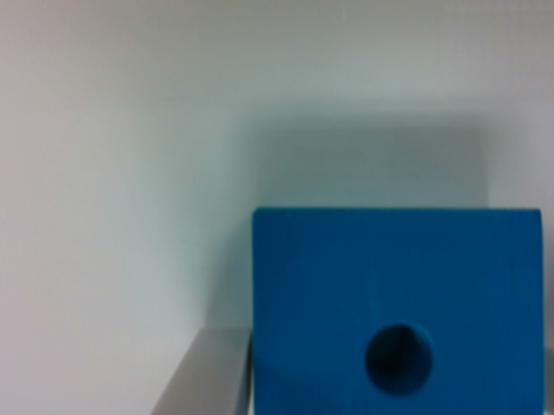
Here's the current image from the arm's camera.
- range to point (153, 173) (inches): 6
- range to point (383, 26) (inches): 6
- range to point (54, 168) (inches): 6
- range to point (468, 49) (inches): 6
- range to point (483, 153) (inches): 6
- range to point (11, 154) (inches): 6
